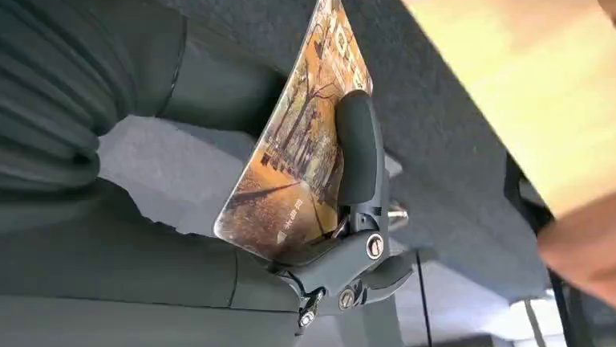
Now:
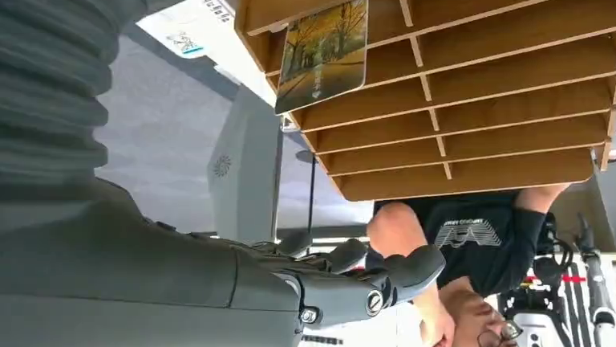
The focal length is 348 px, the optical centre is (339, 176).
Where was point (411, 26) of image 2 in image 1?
out of view
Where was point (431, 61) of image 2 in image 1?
out of view
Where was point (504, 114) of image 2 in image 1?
out of view
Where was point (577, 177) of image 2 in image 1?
out of view
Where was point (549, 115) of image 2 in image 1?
out of view
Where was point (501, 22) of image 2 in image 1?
out of view
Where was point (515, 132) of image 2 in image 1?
out of view
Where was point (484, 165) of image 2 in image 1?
out of view
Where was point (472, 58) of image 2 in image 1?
out of view
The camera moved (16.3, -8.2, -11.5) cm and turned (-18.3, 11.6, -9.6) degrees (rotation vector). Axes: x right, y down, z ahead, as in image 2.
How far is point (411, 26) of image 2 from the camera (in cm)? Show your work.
Same point in image 1: out of view, so can't triangulate
Depth ≈ 18.7 cm
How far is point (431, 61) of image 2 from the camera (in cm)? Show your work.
Same point in image 1: out of view, so can't triangulate
Depth ≈ 20.2 cm
